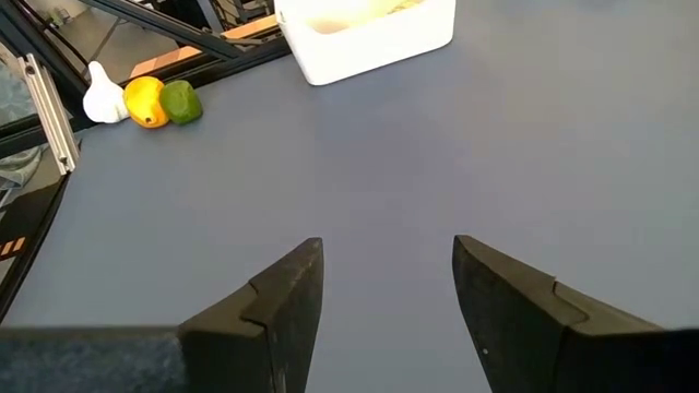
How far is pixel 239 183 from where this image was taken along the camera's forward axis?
33.3 centimetres

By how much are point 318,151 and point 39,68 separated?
1.275 feet

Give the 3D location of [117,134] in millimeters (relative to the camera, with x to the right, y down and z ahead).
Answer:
(-304, -81, 464)

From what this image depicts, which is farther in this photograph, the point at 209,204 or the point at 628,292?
the point at 209,204

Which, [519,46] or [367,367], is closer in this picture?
[367,367]

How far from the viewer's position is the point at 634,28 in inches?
13.26

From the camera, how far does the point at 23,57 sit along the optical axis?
0.435 metres

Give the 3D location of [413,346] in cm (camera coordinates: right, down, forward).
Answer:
(3.6, 8.4, 19.8)

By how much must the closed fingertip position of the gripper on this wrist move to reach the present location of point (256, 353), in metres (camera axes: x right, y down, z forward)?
(-0.025, 0.006, -0.054)

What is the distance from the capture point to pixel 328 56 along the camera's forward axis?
15.10 inches

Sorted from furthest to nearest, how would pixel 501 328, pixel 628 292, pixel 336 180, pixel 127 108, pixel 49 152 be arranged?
pixel 49 152, pixel 127 108, pixel 336 180, pixel 628 292, pixel 501 328

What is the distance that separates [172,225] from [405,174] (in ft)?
0.692

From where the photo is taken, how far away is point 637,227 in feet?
0.692

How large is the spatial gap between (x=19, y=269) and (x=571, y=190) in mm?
475

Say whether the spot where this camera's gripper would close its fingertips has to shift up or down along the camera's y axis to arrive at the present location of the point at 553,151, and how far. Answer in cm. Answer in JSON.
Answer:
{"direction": "up", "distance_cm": 5.2}

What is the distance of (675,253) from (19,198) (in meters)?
0.613

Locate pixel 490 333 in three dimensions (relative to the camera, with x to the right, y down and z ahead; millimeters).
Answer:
(33, 32, 83)

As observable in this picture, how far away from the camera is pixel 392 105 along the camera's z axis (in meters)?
0.353

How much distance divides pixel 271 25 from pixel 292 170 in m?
0.318

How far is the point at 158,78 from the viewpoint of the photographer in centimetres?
52.3

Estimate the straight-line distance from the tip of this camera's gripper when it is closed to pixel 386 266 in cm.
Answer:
13.1

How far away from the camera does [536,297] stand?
68 mm

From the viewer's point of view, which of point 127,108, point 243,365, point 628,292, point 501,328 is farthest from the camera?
point 127,108

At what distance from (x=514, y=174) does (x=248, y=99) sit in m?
0.321

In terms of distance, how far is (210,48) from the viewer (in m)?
0.479

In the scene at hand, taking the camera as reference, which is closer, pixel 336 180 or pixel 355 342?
pixel 355 342

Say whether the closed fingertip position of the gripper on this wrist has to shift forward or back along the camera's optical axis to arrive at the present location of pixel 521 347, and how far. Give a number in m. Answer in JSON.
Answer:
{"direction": "back", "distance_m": 0.039}
